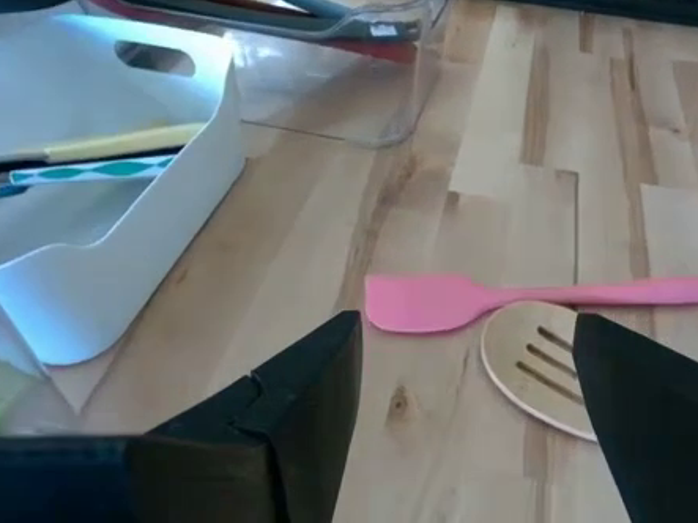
| required lateral move for the white tub seen at (123,226) | left |
| end effector to the white tub seen at (123,226) axial | 13.0cm |
